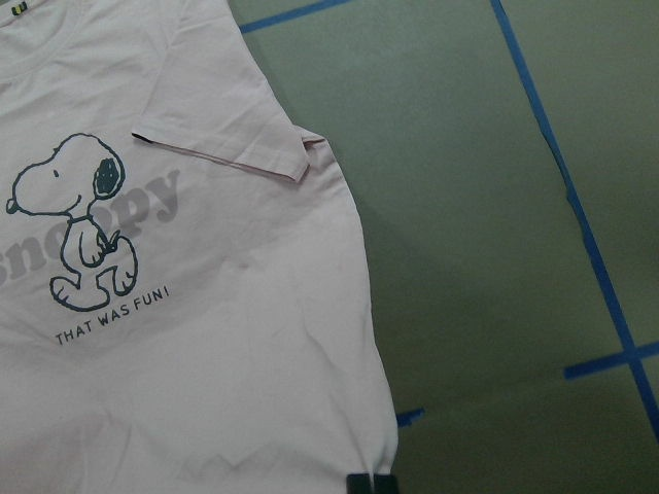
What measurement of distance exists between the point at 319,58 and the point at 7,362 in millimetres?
408

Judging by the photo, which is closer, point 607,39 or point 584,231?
point 584,231

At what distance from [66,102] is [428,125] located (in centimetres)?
36.2

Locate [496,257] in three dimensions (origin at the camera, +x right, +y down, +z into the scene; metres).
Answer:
(0.146, 0.011, 0.420)

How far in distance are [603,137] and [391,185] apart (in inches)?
7.73

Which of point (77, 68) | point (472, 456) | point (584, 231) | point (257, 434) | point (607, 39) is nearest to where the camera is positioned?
point (257, 434)

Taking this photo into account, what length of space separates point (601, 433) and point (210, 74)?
478mm

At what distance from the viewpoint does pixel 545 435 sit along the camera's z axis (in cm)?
39.1

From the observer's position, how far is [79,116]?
1.559 ft

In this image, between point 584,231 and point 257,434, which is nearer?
point 257,434

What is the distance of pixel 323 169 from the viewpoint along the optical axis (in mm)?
447

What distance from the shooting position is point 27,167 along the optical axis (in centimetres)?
46.8

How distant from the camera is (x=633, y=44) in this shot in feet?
1.458

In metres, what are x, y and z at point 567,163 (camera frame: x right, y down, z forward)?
(0.214, -0.074, 0.429)

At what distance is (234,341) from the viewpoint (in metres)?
0.408

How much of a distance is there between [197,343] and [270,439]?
11.1 centimetres

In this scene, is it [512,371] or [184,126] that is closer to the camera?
[512,371]

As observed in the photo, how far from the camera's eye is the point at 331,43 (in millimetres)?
469

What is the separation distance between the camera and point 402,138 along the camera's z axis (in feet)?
1.465

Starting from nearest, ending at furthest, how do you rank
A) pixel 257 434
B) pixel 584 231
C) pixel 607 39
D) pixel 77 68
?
1. pixel 257 434
2. pixel 584 231
3. pixel 607 39
4. pixel 77 68

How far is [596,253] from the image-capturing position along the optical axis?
41.4 centimetres

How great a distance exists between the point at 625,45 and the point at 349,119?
10.54 inches

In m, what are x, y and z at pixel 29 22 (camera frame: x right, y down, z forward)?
(-0.319, -0.237, 0.501)
